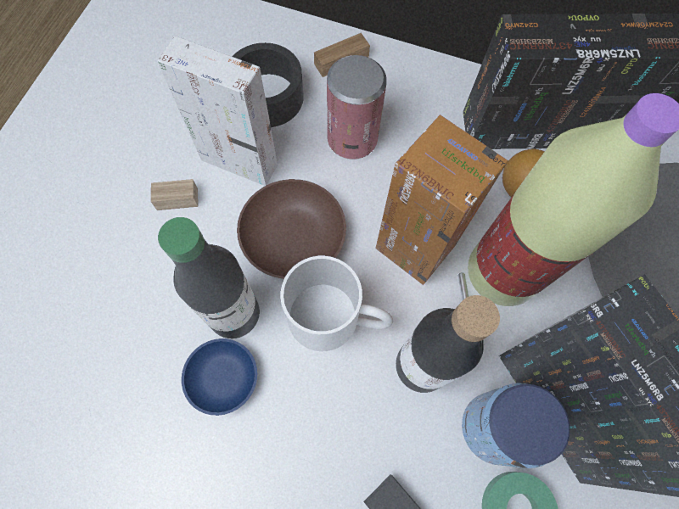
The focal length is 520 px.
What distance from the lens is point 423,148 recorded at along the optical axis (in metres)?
0.44

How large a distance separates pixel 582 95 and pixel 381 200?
25.5cm

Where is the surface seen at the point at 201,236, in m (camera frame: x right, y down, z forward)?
(-0.103, -0.014, 0.386)

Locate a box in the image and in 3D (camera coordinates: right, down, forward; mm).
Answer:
[613,387], at (211, 102, 398)

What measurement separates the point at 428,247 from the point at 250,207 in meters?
0.22

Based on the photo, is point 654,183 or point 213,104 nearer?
point 654,183

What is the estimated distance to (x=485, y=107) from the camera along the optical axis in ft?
1.96

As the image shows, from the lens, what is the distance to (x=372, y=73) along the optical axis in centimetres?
56.6

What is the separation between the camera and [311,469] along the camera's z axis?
0.54 meters

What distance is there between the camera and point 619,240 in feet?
2.05

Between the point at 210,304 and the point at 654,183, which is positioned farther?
the point at 210,304

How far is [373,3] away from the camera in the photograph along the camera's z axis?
3.409 feet

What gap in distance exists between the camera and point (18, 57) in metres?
1.88

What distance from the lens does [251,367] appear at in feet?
1.83

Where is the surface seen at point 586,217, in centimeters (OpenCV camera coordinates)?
(18.4, -2.7, 38.3)

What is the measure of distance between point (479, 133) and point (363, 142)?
14.5 centimetres

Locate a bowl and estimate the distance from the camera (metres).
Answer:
(219, 377), 0.564 metres

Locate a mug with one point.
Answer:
(326, 304)

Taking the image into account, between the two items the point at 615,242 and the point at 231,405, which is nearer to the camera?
the point at 231,405

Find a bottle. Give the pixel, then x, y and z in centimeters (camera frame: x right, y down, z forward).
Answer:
(574, 202), at (17.4, -3.9, 38.2)

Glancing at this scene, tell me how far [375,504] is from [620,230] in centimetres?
34.0
